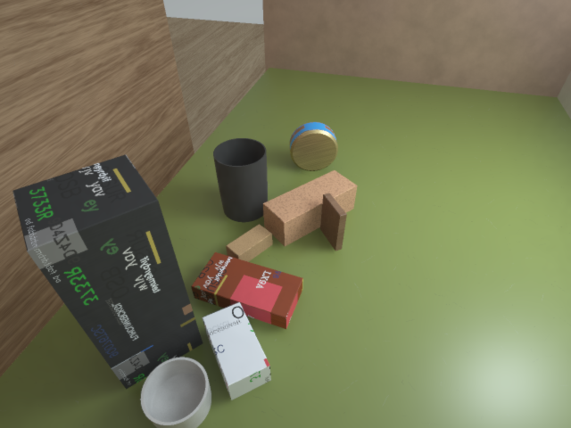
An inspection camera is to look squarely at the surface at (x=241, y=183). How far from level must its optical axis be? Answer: about 1°
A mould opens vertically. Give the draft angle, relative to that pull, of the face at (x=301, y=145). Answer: about 1°
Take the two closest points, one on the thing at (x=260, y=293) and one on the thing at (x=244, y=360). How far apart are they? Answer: about 0.5 centimeters
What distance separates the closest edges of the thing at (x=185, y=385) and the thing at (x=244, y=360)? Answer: about 1.4 centimeters
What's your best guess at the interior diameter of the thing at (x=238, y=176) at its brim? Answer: about 7.2 centimeters
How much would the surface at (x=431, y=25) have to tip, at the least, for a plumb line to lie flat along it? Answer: about 0°
